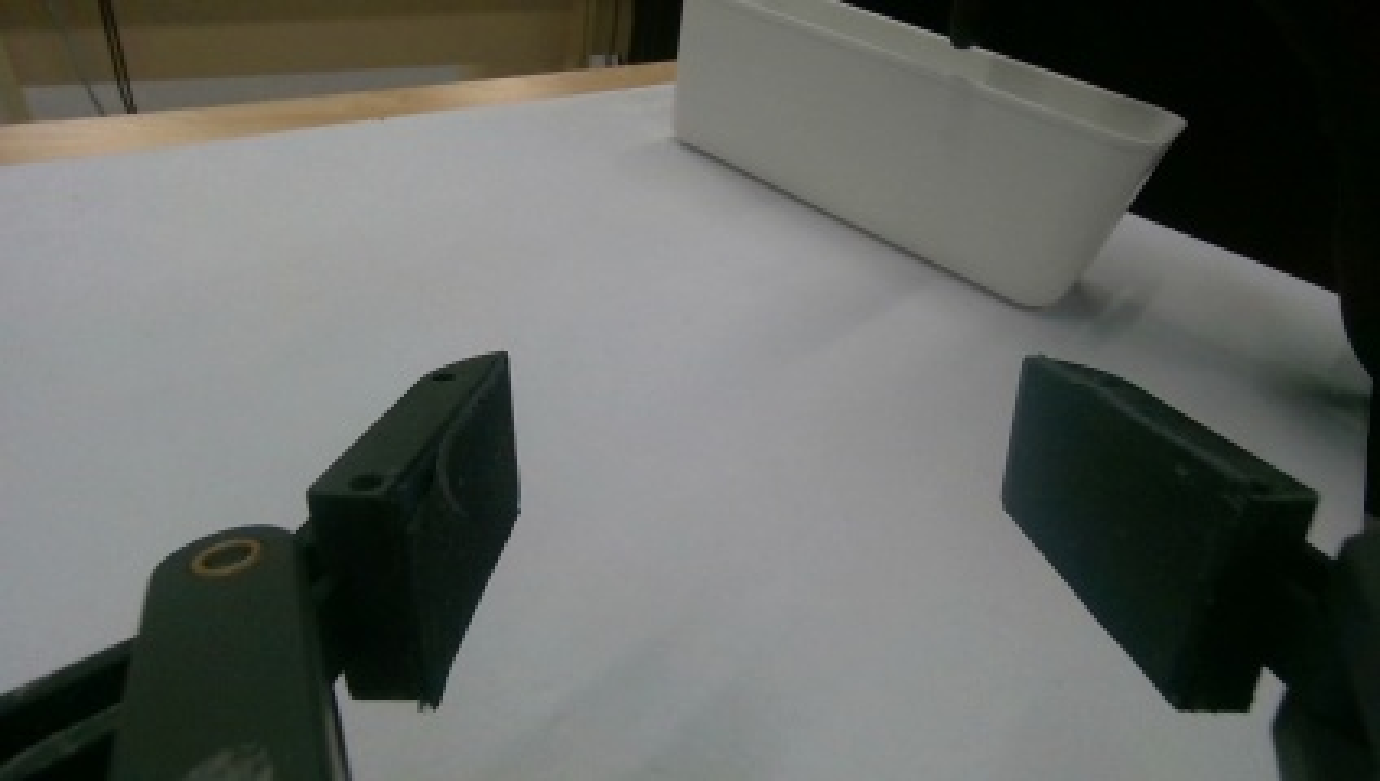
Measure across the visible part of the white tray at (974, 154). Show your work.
True size ≈ 25.7 cm
Edge pixels: (679, 69), (1118, 215)
Apparent size = sqrt((1118 - 679)^2 + (215 - 69)^2) = 463 px
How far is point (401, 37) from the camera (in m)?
1.433
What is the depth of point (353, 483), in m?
0.066
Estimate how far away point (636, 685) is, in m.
0.173
